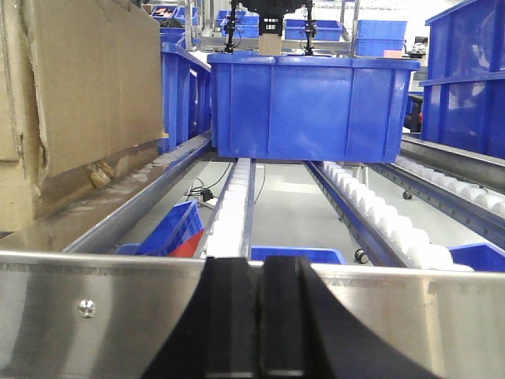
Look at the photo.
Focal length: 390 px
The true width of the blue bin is 17.5cm.
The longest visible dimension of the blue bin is 32.8cm.
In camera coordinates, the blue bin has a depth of 65.9cm.
